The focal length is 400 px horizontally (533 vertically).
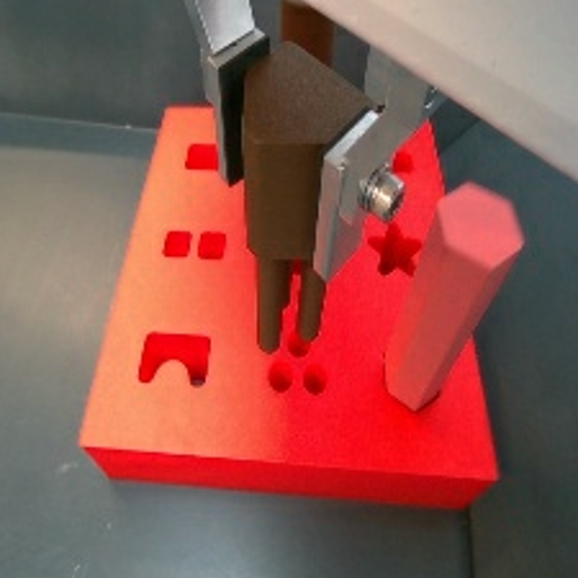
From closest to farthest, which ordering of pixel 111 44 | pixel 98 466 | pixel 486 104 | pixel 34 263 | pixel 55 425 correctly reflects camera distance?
pixel 486 104 < pixel 98 466 < pixel 55 425 < pixel 34 263 < pixel 111 44

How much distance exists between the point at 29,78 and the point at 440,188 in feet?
1.342

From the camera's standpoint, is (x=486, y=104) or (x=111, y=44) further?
(x=111, y=44)

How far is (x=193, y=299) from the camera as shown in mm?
261

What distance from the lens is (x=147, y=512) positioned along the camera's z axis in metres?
0.250

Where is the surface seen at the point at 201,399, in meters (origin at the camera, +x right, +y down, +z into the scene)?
(-0.051, 0.048, 0.231)

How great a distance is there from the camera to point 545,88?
62mm

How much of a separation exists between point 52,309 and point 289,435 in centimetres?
21.7

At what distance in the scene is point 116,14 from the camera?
0.354m

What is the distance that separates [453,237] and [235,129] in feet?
0.290

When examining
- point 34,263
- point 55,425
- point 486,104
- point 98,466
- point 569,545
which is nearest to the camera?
point 486,104

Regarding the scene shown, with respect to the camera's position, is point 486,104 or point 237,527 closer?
point 486,104

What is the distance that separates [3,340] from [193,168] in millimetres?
182

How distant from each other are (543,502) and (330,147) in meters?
0.203

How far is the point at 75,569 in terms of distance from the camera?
235mm

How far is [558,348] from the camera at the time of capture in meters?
0.247

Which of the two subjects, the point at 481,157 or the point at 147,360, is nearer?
the point at 147,360

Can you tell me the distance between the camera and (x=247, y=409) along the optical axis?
230 millimetres

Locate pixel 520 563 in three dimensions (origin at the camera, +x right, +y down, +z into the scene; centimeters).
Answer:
(12.4, 11.1, 22.2)

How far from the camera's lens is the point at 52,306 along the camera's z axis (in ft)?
1.029

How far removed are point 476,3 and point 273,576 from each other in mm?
241

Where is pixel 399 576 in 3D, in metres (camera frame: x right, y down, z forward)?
(0.065, 0.127, 0.240)

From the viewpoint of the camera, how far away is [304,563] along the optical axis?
241 millimetres
